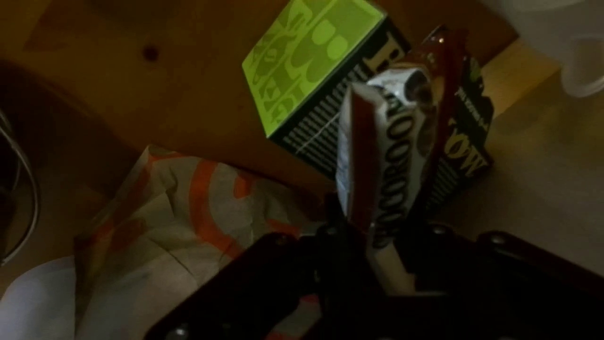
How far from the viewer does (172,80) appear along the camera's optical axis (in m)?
0.210

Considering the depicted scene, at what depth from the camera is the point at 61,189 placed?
0.777 ft

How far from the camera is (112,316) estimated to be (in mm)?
158

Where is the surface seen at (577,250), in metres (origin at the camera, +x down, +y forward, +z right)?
(0.040, 0.178, 0.141)

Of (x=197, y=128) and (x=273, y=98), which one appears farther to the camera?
(x=197, y=128)

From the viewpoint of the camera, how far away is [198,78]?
0.213 m

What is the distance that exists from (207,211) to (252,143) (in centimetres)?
7.1

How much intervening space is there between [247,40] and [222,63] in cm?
2.0

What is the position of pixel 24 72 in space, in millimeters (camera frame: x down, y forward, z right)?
(-53, 186, -149)

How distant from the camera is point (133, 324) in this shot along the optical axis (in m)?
0.150

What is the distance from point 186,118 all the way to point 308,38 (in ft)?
0.342

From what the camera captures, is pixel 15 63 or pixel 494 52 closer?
pixel 15 63

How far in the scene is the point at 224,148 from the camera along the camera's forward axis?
9.85 inches

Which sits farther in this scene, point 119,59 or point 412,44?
point 412,44

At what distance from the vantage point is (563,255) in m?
0.181

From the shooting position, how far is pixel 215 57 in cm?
20.8

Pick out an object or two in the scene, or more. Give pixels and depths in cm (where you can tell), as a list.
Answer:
- green box (315,54): 15.7 cm
- packet (396,156)

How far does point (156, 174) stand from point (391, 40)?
6.28 inches
